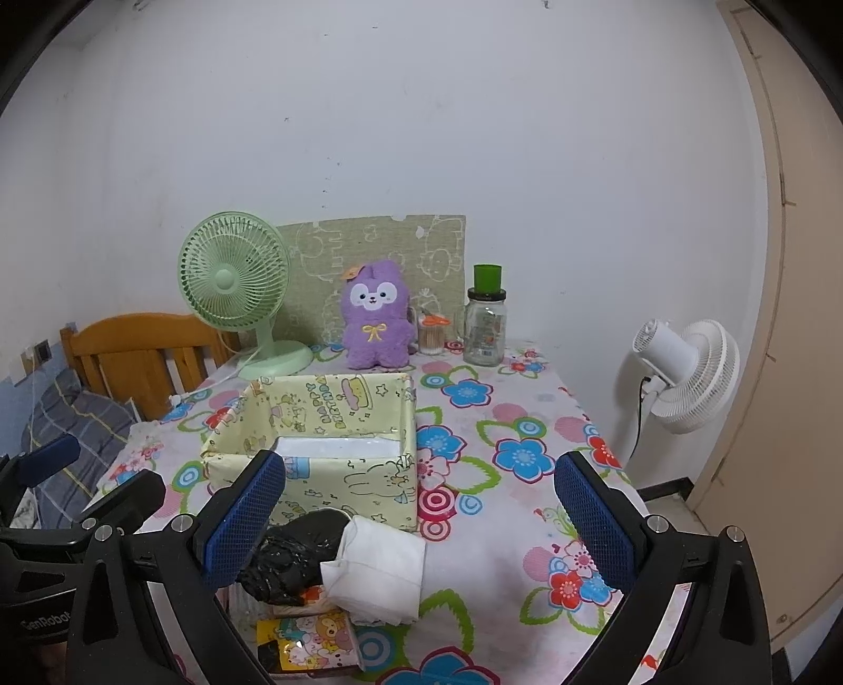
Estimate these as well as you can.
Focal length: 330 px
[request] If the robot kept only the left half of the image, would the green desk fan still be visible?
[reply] Yes.
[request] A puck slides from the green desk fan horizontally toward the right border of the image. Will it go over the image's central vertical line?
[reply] Yes.
